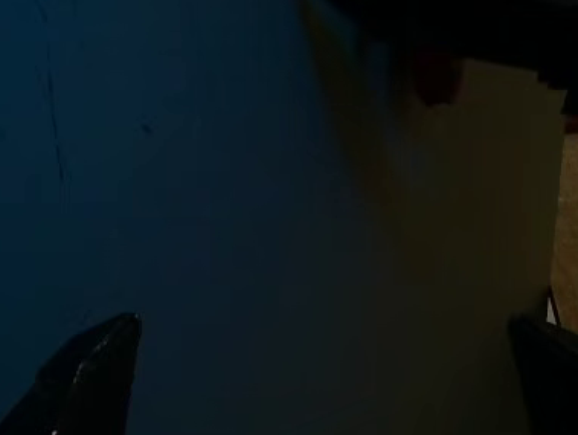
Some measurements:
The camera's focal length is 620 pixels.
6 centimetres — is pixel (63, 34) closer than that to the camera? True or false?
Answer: false
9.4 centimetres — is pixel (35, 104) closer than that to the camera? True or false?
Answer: false
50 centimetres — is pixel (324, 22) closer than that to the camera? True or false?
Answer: true
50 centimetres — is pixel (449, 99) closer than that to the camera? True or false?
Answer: true
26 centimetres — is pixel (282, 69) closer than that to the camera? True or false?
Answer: true
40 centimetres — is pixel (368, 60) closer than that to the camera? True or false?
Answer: true
